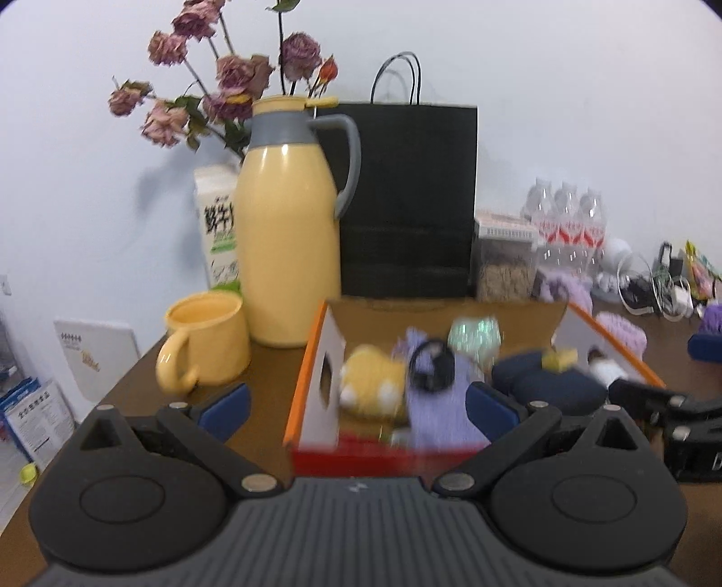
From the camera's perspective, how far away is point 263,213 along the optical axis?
36.9 centimetres

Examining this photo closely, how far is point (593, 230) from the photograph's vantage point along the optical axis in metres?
0.541

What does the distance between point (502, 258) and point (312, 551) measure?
536mm

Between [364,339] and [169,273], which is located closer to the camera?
[364,339]

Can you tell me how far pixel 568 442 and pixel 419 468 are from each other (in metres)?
0.129

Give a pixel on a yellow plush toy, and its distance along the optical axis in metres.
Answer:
(372, 382), 0.268 metres

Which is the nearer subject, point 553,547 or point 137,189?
point 553,547

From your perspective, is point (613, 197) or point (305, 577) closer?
point (305, 577)

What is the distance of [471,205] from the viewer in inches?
19.09

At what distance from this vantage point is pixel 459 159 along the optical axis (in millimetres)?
461

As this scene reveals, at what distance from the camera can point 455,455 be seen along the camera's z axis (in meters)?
0.185

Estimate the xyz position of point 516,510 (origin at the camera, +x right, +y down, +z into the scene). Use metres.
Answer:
(0.028, 0.037, 0.047)

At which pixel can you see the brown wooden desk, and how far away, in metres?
(266, 375), 0.373 metres

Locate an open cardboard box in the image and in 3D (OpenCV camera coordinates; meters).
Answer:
(312, 361), at (-0.039, 0.051, 0.277)

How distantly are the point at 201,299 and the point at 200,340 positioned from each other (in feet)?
0.275

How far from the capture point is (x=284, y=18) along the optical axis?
1.535 ft

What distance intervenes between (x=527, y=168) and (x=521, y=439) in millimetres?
633

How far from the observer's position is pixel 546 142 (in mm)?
531

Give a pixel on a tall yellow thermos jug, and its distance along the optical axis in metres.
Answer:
[289,235], 0.380 metres

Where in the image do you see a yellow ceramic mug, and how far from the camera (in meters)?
(205, 341), 0.329 meters

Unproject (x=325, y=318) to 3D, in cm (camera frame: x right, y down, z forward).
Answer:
(-3.6, 1.8, 36.5)

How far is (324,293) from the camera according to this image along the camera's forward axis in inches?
16.79
